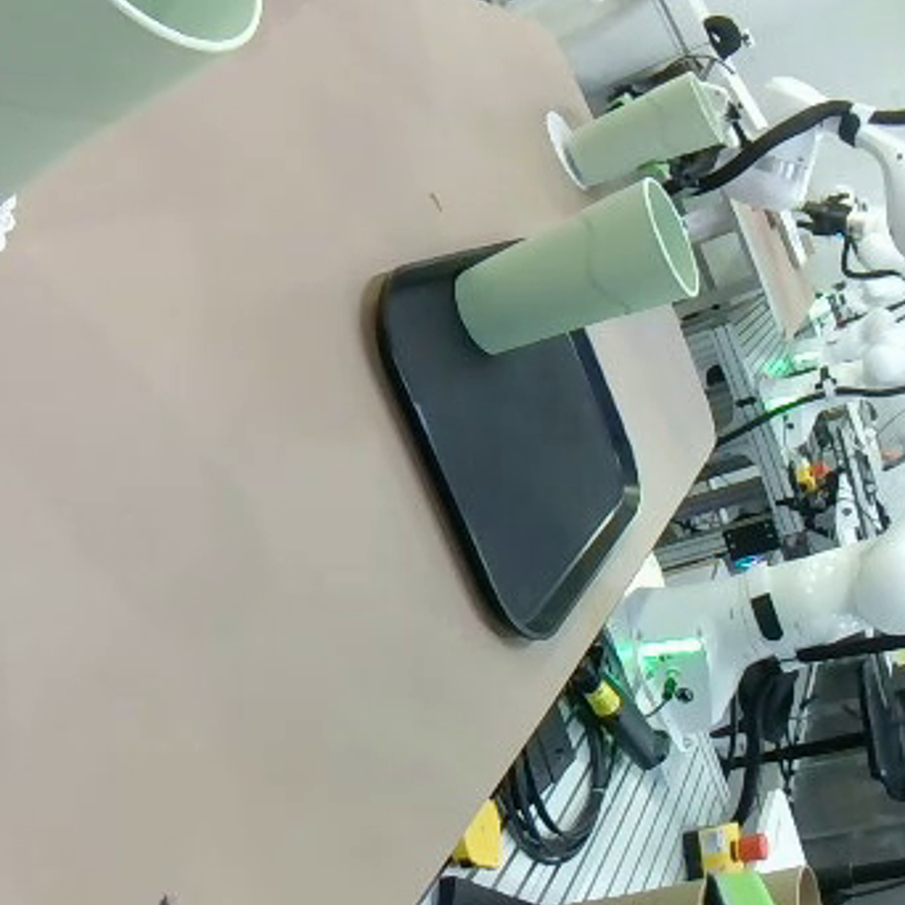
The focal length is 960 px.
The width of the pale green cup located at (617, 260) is 69 millimetres.
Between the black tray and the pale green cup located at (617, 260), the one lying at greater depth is the black tray.
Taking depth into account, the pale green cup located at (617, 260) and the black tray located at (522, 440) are 167 millimetres apart.
